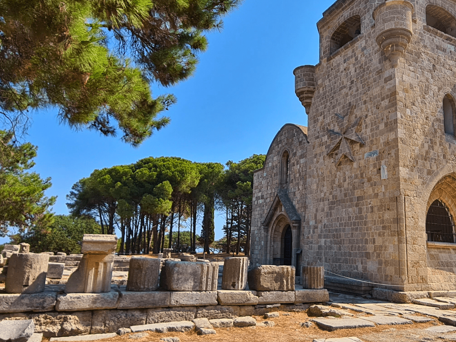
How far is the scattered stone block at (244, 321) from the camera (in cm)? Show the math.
Edges: (233, 322), (256, 320)
True size ≈ 39.4 cm
Size in pixels = √((256 − 233)² + (322 − 320)²) = 23 px
Focal length ≈ 370 px
Depth = focal length × true size ÷ size in pixels = 370 × 39.4 ÷ 23 = 633.8 cm
